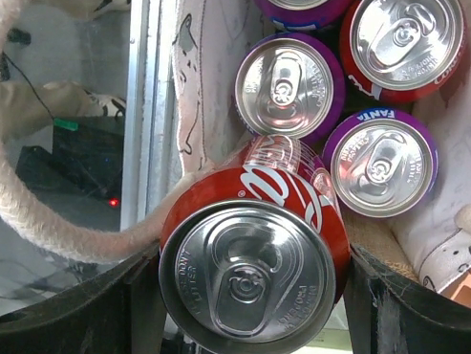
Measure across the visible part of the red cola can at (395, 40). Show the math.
True size ≈ 6.2 cm
Opposite edges: (340, 40), (466, 40)
Size in pixels = 466 − 340 = 126 px
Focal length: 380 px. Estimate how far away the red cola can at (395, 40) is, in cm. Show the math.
Distance = focal length × true size / size in pixels = 380 × 6.2 / 126 = 18.7 cm
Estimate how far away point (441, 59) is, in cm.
18.5
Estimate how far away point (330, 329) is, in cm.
35.4
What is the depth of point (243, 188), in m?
0.12
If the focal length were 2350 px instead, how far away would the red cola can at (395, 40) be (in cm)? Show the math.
Distance = focal length × true size / size in pixels = 2350 × 6.2 / 126 = 115.6 cm
